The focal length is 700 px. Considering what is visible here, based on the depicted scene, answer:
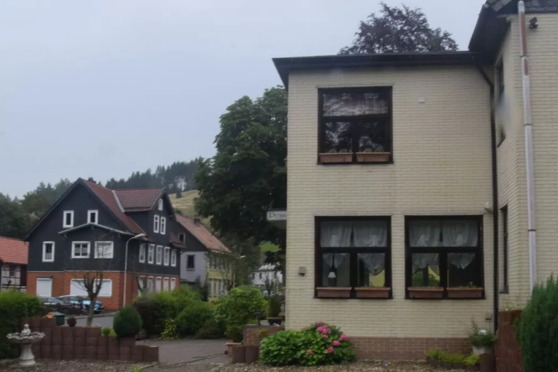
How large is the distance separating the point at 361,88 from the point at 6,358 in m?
9.35

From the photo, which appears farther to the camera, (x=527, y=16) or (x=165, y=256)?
(x=165, y=256)

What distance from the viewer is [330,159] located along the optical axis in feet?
46.7

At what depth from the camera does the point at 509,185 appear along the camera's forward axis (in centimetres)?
1235

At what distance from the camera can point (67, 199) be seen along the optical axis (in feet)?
183

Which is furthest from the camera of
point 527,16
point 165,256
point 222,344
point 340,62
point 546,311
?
point 165,256

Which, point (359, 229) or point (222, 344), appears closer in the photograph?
point (359, 229)

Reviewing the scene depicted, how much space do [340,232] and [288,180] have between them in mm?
1494

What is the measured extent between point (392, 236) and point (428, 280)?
1.10 m

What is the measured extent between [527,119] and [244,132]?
1821cm

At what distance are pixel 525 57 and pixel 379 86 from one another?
131 inches

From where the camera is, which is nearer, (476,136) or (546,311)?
(546,311)

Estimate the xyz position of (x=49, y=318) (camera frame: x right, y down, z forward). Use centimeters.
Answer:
(-519, 300, 1591)

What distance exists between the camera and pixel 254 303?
69.5ft

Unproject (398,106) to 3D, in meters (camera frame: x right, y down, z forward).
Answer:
(2.42, -1.61, 14.25)

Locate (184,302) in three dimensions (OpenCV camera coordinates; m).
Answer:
(-3.32, 4.10, 24.66)

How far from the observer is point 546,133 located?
11.8 meters

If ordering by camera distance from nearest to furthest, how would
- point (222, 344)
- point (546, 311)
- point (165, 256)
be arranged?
point (546, 311) → point (222, 344) → point (165, 256)

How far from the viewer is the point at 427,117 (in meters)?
14.1

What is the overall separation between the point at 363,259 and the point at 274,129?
1605cm

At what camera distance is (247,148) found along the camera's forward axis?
93.8 ft

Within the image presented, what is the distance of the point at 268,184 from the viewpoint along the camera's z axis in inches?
1135

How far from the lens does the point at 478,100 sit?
46.0ft
